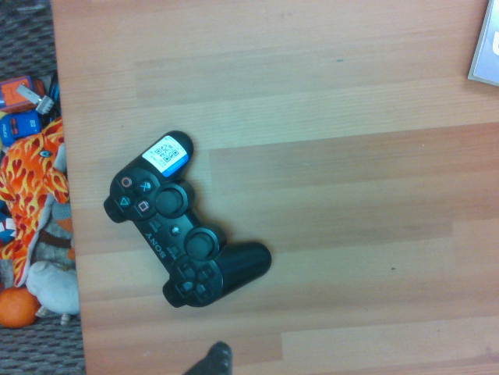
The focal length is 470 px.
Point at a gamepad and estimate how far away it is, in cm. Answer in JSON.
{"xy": [151, 195], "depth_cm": 39.8}
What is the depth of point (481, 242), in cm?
43.4
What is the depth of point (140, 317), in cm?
44.4
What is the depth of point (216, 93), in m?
0.441
